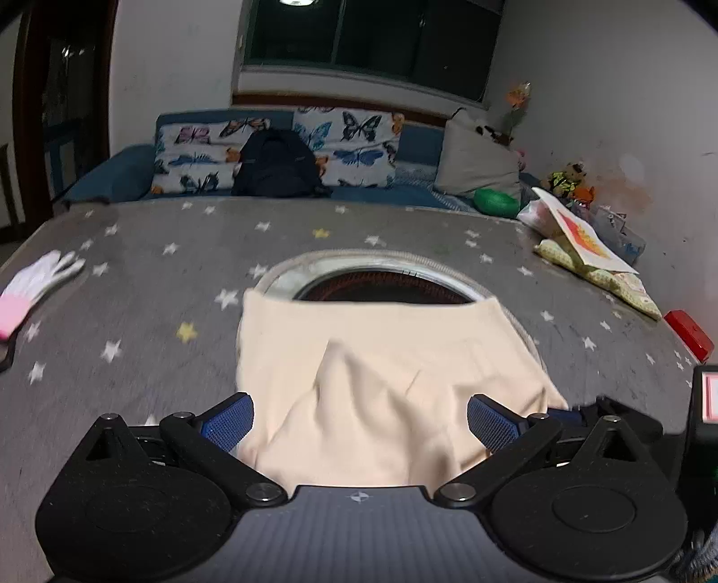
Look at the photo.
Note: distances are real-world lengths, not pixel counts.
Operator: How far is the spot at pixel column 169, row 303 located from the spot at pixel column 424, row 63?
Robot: About 2.92 meters
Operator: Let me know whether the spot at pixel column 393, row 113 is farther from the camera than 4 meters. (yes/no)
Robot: No
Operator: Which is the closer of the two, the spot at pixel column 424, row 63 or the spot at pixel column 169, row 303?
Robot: The spot at pixel column 169, row 303
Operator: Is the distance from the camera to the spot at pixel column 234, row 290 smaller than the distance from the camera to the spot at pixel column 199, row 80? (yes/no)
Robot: Yes
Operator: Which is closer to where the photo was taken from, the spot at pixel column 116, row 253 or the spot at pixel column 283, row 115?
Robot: The spot at pixel column 116, row 253
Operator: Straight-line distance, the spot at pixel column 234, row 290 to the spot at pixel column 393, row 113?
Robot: About 1.75 meters
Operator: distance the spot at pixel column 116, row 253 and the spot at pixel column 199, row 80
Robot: About 1.74 meters
